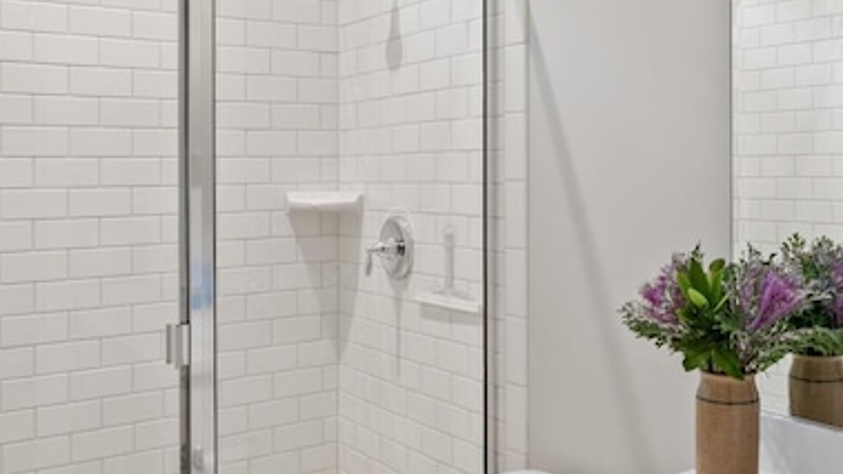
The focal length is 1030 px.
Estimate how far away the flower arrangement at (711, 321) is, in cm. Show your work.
Opposite edges: (620, 312), (801, 312)
Real size ≈ 25.8 cm
Apparent size = 801 - 620 = 181 px
Depth = focal length * real size / apparent size = 1030 * 25.8 / 181 = 146.8 cm
